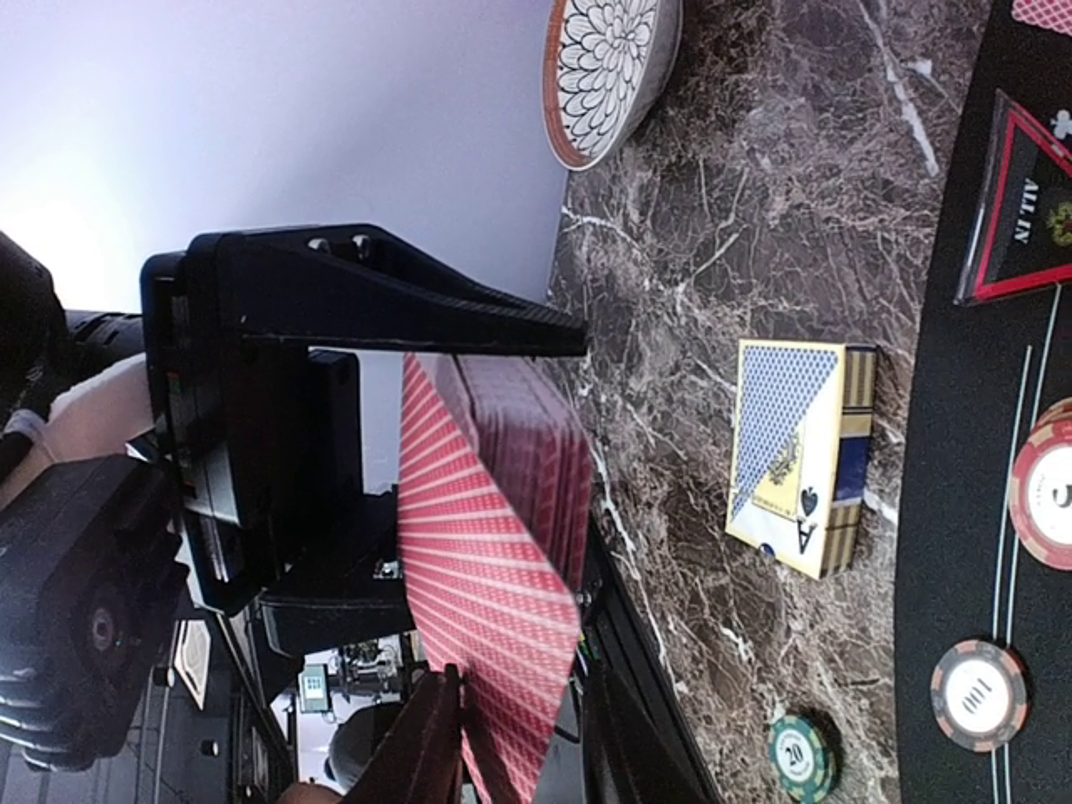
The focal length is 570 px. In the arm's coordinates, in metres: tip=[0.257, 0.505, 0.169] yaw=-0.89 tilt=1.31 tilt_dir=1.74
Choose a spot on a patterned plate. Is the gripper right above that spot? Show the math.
Patterned plate: at (612, 49)
Where the gripper would land: (522, 693)
Offset right in the picture ≈ -0.230 m, ignoring height (the point only appears right of the landing spot because of the viewpoint)
Offset up in the picture ≈ 0.326 m
Picture right, in the arm's axes = (cos(yaw), sin(yaw)) = (cos(-0.89), sin(-0.89)) = (0.629, -0.777)
Picture up, in the arm's axes = (-sin(yaw), cos(yaw)) = (0.777, 0.629)
Move = offset right · picture right + offset up · picture up = -0.230 · (0.629, -0.777) + 0.326 · (0.777, 0.629) = (0.109, 0.384) m
Goal = tip + move = (0.257, 0.505) + (0.109, 0.384) = (0.366, 0.889) m
Length of the move = √(0.109² + 0.384²) = 0.399 m
Lined up (within 0.02 m)? 0.399 ≥ 0.02, so no
